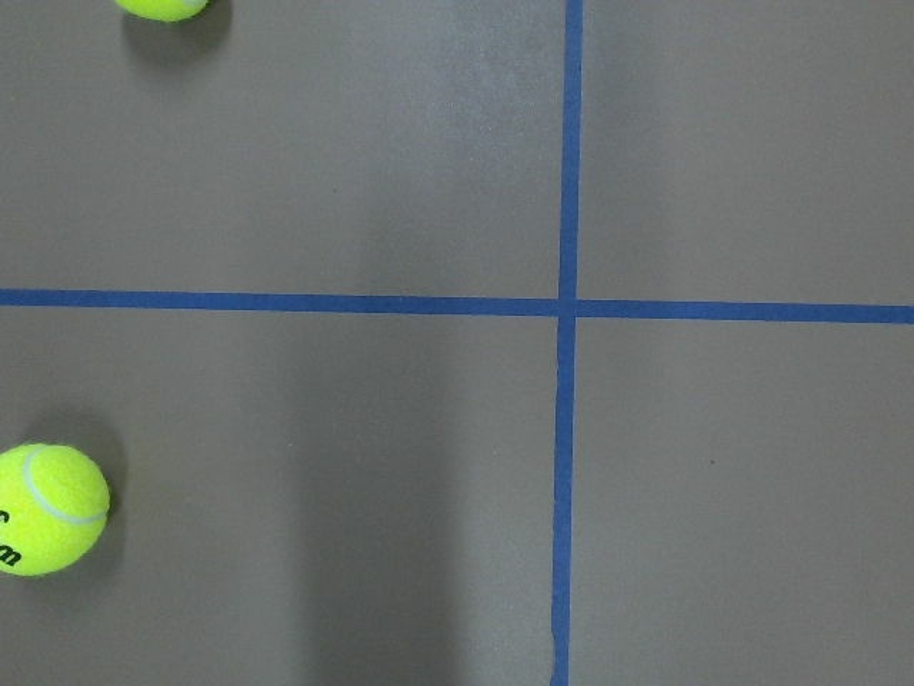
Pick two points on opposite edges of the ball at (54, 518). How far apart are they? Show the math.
True span ≈ 6.4 cm
Edges: (54, 446), (54, 570)
Span in the image = 570 - 446 = 124 px
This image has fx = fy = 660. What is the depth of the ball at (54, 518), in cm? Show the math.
Distance from the camera = focal length × true span / span in the image = 660 × 6.4 / 124 = 34.1 cm
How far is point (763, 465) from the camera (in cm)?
36.6
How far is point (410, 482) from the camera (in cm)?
37.8
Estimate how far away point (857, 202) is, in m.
0.37
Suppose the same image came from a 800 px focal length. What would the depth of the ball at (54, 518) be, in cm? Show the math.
Distance from the camera = focal length × true span / span in the image = 800 × 6.4 / 124 = 41.3 cm
